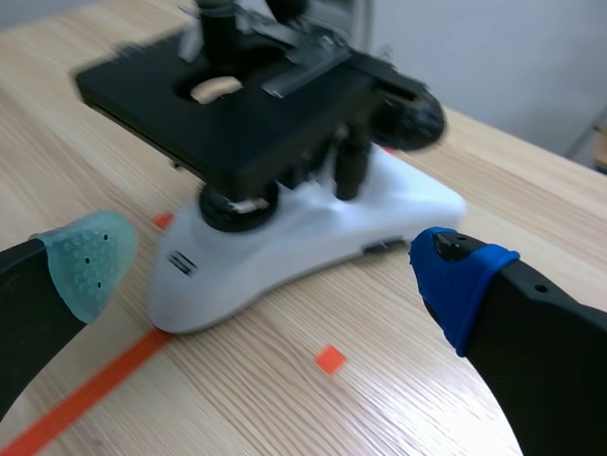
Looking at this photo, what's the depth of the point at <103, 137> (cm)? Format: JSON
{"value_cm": 48.0}
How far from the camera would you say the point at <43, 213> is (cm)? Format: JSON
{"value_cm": 40.0}
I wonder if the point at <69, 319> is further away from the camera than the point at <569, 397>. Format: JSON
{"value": true}
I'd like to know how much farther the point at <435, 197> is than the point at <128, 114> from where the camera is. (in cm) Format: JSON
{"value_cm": 15.6}
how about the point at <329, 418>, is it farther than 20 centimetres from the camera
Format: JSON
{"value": true}
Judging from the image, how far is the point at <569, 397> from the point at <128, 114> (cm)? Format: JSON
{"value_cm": 21.2}
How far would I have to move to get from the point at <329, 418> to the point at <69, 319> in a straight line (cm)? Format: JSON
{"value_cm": 23.3}
